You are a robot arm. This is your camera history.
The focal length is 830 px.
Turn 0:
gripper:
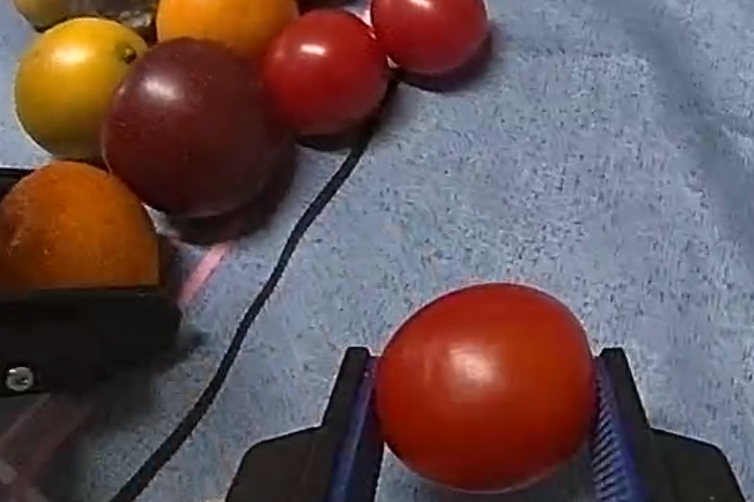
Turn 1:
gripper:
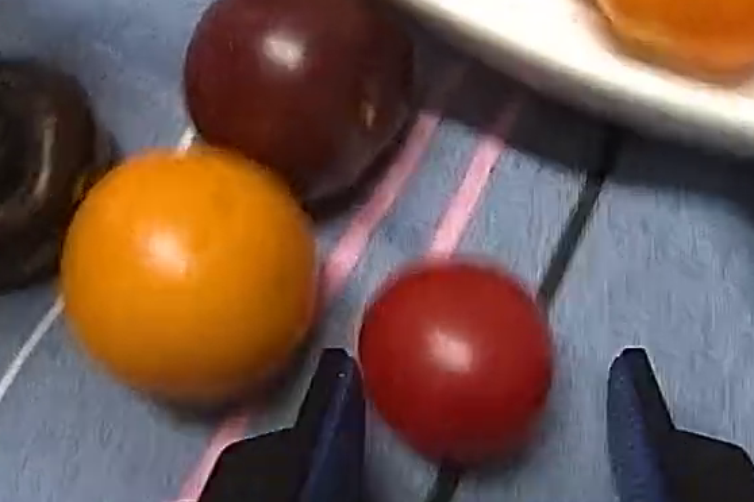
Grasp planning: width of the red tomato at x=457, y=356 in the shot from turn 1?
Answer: 2.7 centimetres
